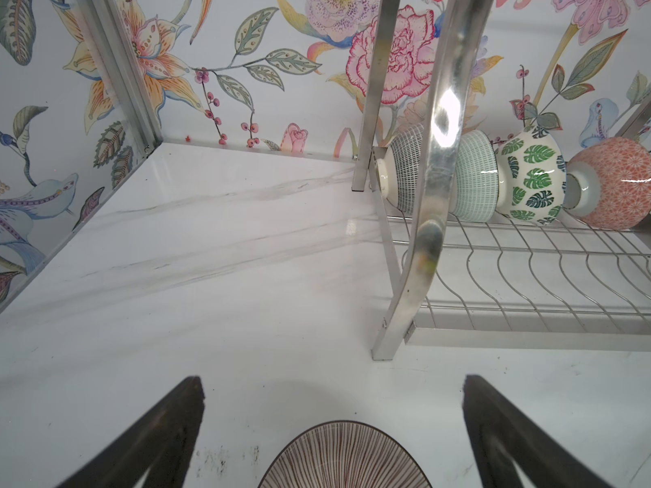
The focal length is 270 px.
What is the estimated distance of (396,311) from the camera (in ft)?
0.696

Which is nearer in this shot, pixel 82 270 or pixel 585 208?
pixel 82 270

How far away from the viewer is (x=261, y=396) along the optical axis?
0.812ft

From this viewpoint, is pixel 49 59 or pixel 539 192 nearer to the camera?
pixel 539 192

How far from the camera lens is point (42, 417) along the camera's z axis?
0.229m

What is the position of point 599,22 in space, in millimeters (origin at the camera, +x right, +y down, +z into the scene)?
(415, -313, 393)

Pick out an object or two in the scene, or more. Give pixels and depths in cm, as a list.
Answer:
- mint bowl (475, 177): 30.9 cm
- lined bowl (406, 177): 31.1 cm
- ribbed bowl (346, 456): 19.5 cm
- orange bowl (614, 186): 32.0 cm
- leaf bowl (532, 177): 31.0 cm

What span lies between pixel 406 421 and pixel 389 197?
22.9 cm

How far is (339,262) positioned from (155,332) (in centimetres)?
20.8

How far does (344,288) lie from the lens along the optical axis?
0.327m

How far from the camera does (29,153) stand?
1.160 feet

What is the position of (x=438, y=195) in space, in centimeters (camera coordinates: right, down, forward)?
(6.9, -2.8, 16.5)

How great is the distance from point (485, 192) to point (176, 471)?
1.122 ft

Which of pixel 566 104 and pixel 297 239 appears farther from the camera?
pixel 566 104

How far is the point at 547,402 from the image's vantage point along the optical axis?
0.843 feet

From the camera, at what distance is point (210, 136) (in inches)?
21.52

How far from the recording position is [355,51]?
17.27 inches

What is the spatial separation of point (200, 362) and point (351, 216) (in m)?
0.259
